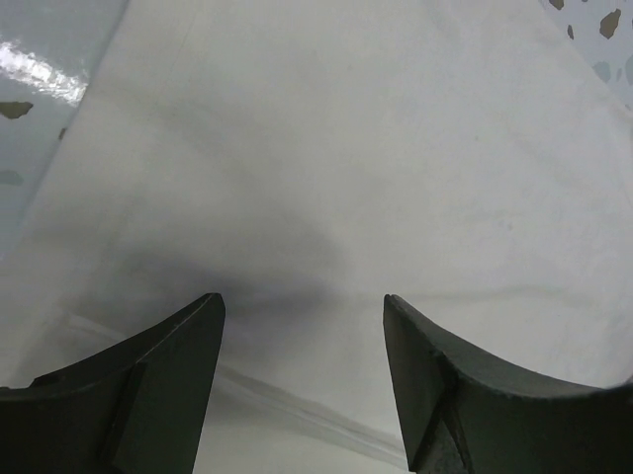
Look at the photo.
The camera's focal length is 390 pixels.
<question>i need the depth for point (596, 65)
(A) 0.531 m (B) 0.112 m (C) 0.243 m</question>
<answer>(C)</answer>
<question>i need the depth for point (527, 374)
(A) 0.123 m (B) 0.077 m</question>
<answer>(B)</answer>
<question>i need the depth for point (372, 375)
(A) 0.411 m (B) 0.192 m</question>
<answer>(B)</answer>
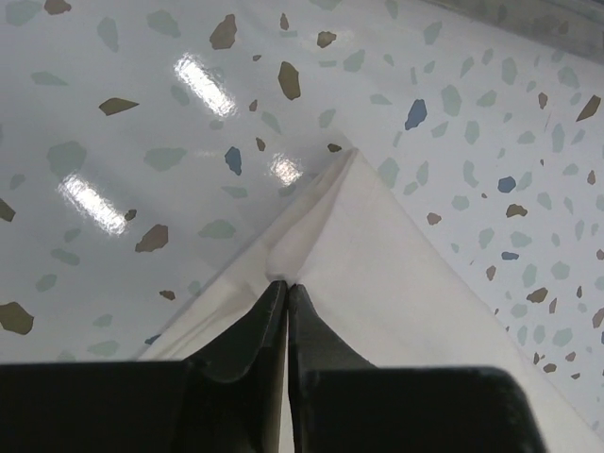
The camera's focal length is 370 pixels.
<question>i need the depth for point (446, 218)
(A) 0.710 m (B) 0.356 m (C) 0.503 m (D) 0.252 m</question>
<answer>(D)</answer>
<question>i need the depth for point (499, 277)
(A) 0.194 m (B) 0.272 m</question>
<answer>(B)</answer>
<question>i need the depth for point (461, 315)
(A) 0.264 m (B) 0.410 m</question>
<answer>(A)</answer>
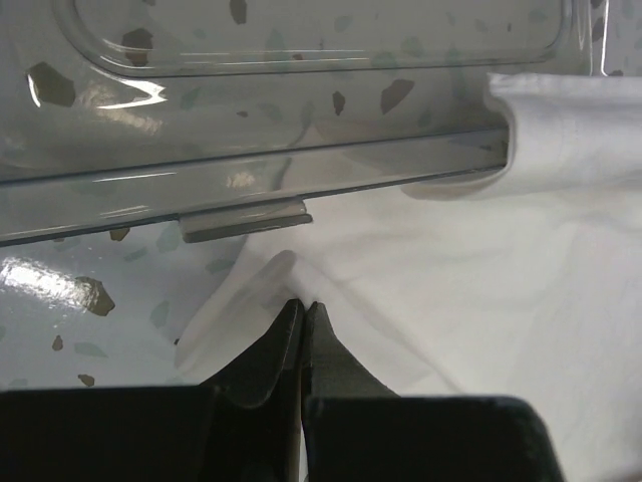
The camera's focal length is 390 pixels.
<question>i need the depth for point (306, 109)
(A) 0.203 m (B) 0.107 m</question>
<answer>(A)</answer>
<question>i need the depth for point (391, 318)
(A) 0.238 m (B) 0.498 m</question>
<answer>(A)</answer>
<question>i need the depth for point (274, 222)
(A) 0.026 m (B) 0.101 m (C) 0.051 m</question>
<answer>(B)</answer>
